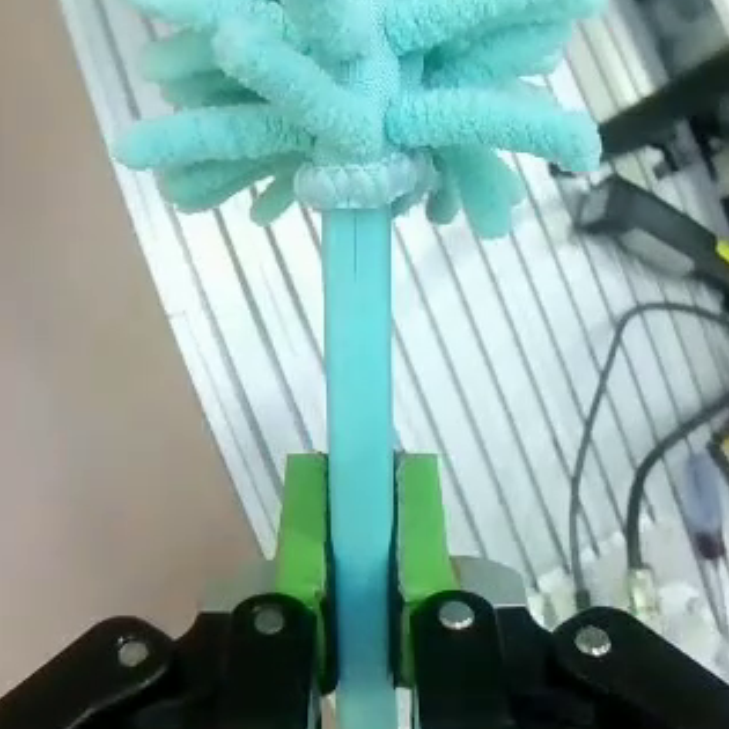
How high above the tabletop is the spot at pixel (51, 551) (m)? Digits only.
0.156

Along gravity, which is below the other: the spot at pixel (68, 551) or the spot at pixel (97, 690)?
spot at pixel (68, 551)

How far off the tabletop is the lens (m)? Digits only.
0.566

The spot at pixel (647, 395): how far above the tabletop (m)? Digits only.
0.000

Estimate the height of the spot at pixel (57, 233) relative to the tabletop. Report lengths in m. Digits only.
0.156

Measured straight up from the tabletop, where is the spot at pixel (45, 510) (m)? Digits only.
0.156

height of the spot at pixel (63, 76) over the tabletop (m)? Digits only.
0.157

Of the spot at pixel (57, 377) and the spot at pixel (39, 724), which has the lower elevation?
spot at pixel (57, 377)

